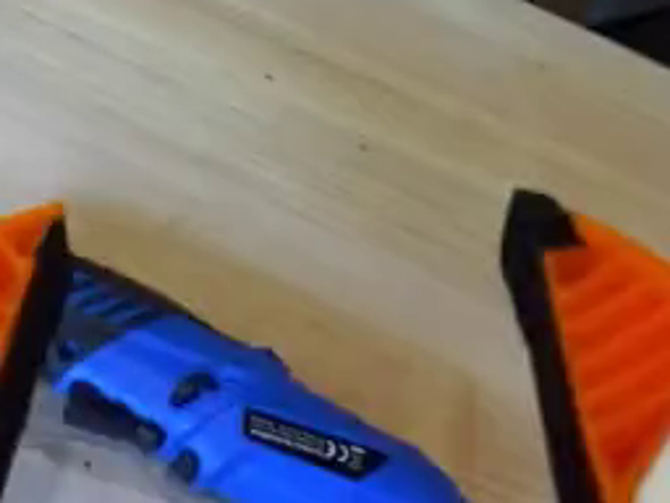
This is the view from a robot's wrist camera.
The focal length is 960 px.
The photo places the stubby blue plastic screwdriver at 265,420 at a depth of 32.3 cm.
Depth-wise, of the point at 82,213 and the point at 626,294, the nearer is the point at 626,294.
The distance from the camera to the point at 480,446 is 40.3 cm.
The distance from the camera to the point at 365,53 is 46.9 cm.
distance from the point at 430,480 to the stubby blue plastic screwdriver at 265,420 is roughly 6.2 cm
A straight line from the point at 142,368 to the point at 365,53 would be 21.7 cm long.
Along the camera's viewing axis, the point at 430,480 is 34.0 cm out.
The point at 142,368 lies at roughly 32.1 cm from the camera.
